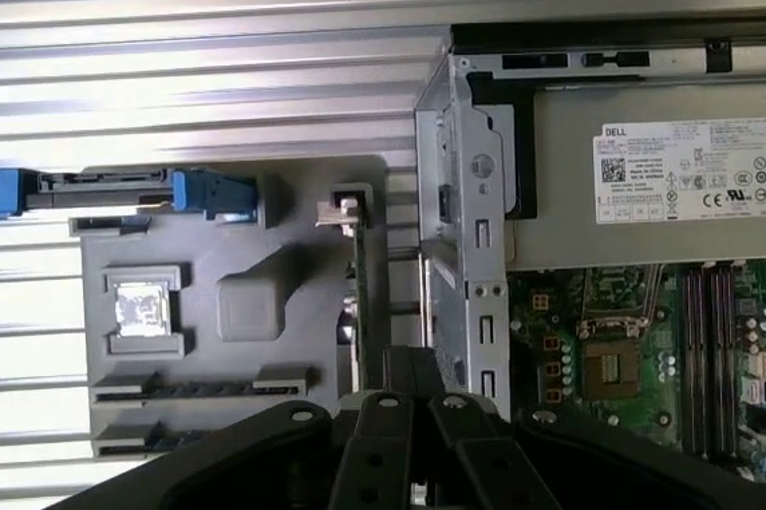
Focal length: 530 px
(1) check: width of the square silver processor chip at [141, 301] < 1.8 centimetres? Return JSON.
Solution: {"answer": false}
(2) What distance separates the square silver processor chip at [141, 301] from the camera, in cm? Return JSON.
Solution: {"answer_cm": 35.9}
